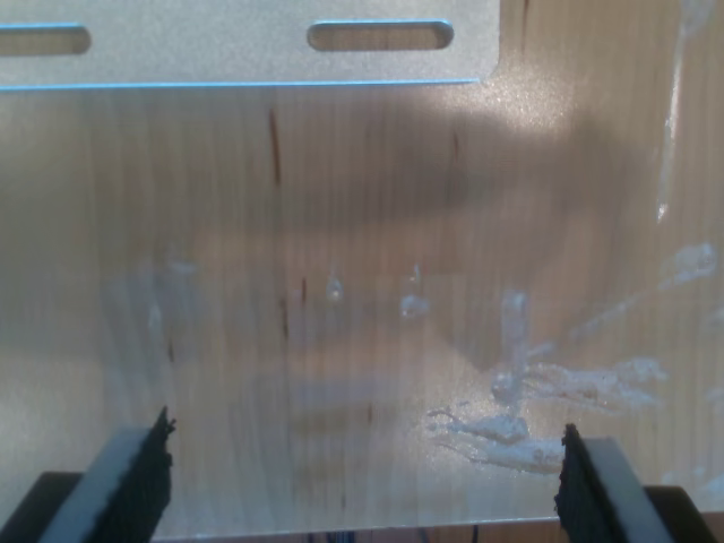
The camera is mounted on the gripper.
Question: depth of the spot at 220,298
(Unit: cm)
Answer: 15.7

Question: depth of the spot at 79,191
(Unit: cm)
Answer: 14.9

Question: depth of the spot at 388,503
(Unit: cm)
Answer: 17.2

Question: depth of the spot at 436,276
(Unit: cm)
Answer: 16.0

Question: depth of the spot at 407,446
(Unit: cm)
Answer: 16.9

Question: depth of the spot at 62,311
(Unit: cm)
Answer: 15.5

